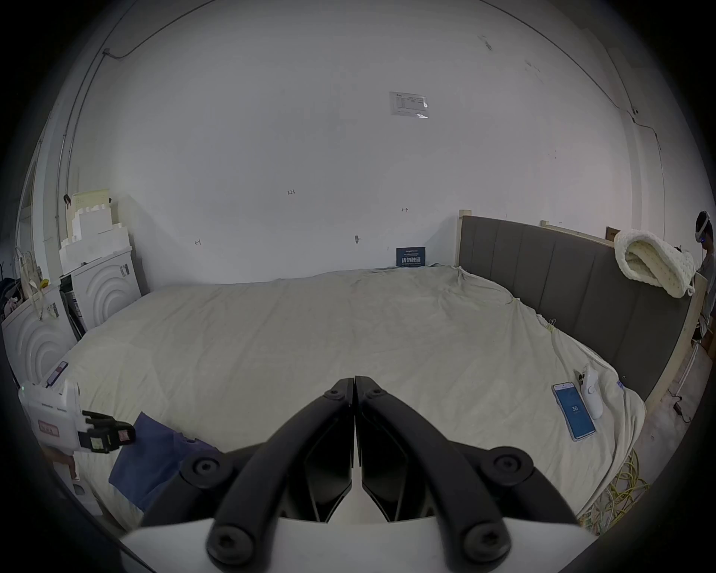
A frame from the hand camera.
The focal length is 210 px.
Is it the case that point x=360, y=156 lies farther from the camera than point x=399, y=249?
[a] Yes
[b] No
b
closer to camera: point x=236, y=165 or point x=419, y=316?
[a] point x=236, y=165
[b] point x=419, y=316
b
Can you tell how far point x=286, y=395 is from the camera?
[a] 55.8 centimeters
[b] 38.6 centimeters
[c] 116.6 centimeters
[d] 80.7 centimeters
b
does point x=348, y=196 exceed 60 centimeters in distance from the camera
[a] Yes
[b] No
a
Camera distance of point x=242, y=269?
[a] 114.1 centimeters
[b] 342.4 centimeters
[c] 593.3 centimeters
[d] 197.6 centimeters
a
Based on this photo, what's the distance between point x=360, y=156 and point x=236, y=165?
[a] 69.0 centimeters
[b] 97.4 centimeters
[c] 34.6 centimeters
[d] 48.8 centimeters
a
